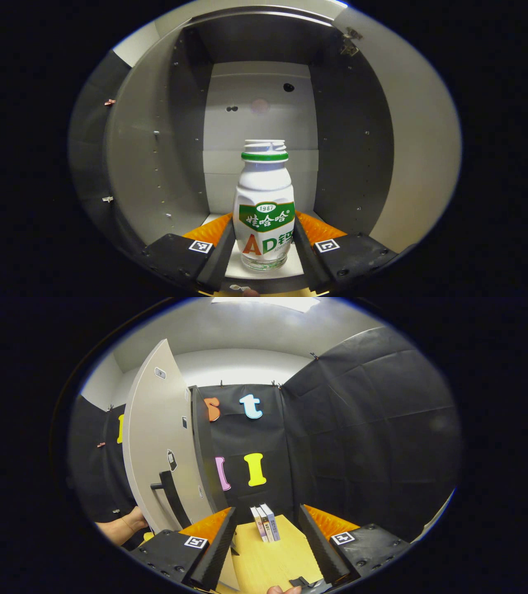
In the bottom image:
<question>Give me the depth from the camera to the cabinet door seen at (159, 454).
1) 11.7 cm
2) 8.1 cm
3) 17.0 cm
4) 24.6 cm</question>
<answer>3</answer>
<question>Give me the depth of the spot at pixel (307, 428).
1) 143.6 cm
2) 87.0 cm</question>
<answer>2</answer>
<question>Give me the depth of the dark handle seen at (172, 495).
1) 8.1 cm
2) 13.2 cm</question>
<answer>2</answer>
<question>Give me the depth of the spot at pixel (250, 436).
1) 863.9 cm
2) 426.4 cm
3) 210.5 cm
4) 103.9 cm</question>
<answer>4</answer>
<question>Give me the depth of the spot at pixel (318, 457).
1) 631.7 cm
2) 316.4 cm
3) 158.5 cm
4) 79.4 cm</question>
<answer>4</answer>
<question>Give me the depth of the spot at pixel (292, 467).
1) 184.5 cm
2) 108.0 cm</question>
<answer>2</answer>
